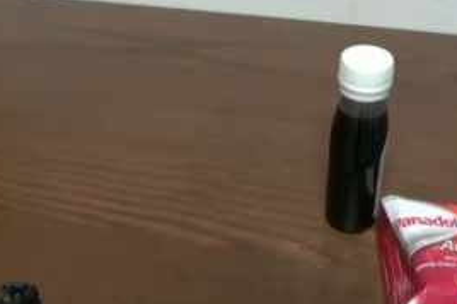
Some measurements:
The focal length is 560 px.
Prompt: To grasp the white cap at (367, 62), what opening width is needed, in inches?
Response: 1.2 inches.

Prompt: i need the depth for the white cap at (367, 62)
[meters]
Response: 0.300 meters.

